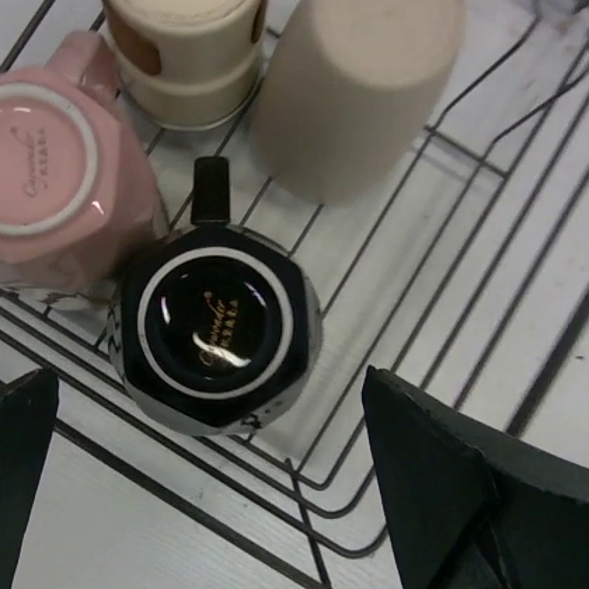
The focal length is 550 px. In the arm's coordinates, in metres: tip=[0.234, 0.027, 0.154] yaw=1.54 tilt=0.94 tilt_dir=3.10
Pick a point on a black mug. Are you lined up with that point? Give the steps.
Black mug: at (215, 320)
Spot straight below the gripper: (205, 408)
Error right in the picture ~ 0.002 m
Error up in the picture ~ 0.026 m
Picture right, in the arm's axes = (cos(yaw), sin(yaw)) = (cos(1.54), sin(1.54)) = (0.031, 1.000)
Picture up, in the arm's axes = (-sin(yaw), cos(yaw)) = (-1.000, 0.031)
Move = error right * picture right + error up * picture up = 0.002 * (0.031, 1.000) + 0.026 * (-1.000, 0.031) = (-0.026, 0.003) m
Goal = tip + move = (0.234, 0.027) + (-0.026, 0.003) = (0.208, 0.030) m
Length of the move = sqrt((-0.026)**2 + 0.003**2) = 0.026 m
Lined up (within 0.02 m)? 0.026 >= 0.02, so no
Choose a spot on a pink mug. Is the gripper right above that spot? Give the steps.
Pink mug: at (44, 194)
Spot straight below the gripper: (205, 408)
Error right in the picture ~ -0.049 m
Error up in the picture ~ 0.064 m
Picture right, in the arm's axes = (cos(yaw), sin(yaw)) = (cos(1.54), sin(1.54)) = (0.031, 1.000)
Picture up, in the arm's axes = (-sin(yaw), cos(yaw)) = (-1.000, 0.031)
Move = error right * picture right + error up * picture up = -0.049 * (0.031, 1.000) + 0.064 * (-1.000, 0.031) = (-0.066, -0.047) m
Goal = tip + move = (0.234, 0.027) + (-0.066, -0.047) = (0.168, -0.020) m
Length of the move = sqrt((-0.066)**2 + (-0.047)**2) = 0.081 m
Lined up (within 0.02 m)? 0.081 >= 0.02, so no
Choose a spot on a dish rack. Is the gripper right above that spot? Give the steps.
Dish rack: at (289, 492)
Spot straight below the gripper: (205, 408)
Error right in the picture ~ 0.043 m
Error up in the picture ~ -0.052 m
Picture right, in the arm's axes = (cos(yaw), sin(yaw)) = (cos(1.54), sin(1.54)) = (0.031, 1.000)
Picture up, in the arm's axes = (-sin(yaw), cos(yaw)) = (-1.000, 0.031)
Move = error right * picture right + error up * picture up = 0.043 * (0.031, 1.000) + (-0.052) * (-1.000, 0.031) = (0.053, 0.041) m
Goal = tip + move = (0.234, 0.027) + (0.053, 0.041) = (0.287, 0.068) m
Length of the move = sqrt(0.053**2 + 0.041**2) = 0.067 m
Lined up (within 0.02 m)? 0.067 >= 0.02, so no
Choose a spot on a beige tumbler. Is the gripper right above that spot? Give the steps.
Beige tumbler: at (368, 49)
Spot straight below the gripper: (205, 408)
Error right in the picture ~ 0.051 m
Error up in the picture ~ 0.117 m
Picture right, in the arm's axes = (cos(yaw), sin(yaw)) = (cos(1.54), sin(1.54)) = (0.031, 1.000)
Picture up, in the arm's axes = (-sin(yaw), cos(yaw)) = (-1.000, 0.031)
Move = error right * picture right + error up * picture up = 0.051 * (0.031, 1.000) + 0.117 * (-1.000, 0.031) = (-0.115, 0.055) m
Goal = tip + move = (0.234, 0.027) + (-0.115, 0.055) = (0.119, 0.082) m
Length of the move = sqrt((-0.115)**2 + 0.055**2) = 0.127 m
Lined up (within 0.02 m)? 0.127 >= 0.02, so no
